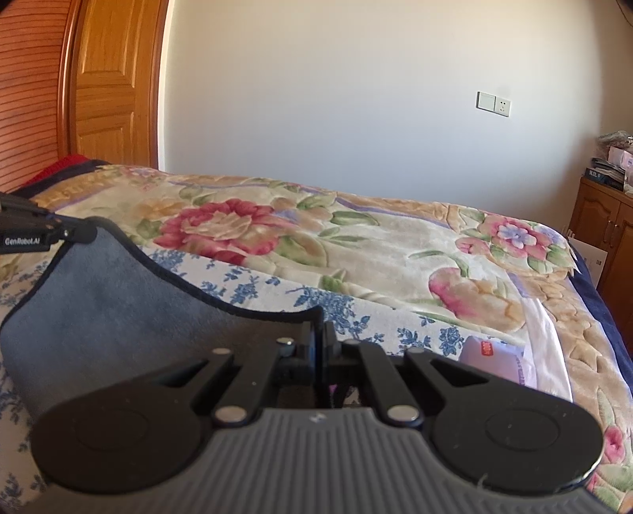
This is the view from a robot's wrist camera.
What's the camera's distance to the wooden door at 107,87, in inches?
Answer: ~43.4 in
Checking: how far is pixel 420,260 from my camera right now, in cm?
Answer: ~46.8 cm
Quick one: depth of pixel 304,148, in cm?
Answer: ~147.3 cm
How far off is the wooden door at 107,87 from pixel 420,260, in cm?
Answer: ~178.1 cm
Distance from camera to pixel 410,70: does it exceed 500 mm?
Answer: yes
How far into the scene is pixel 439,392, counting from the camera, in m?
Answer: ~0.062 m
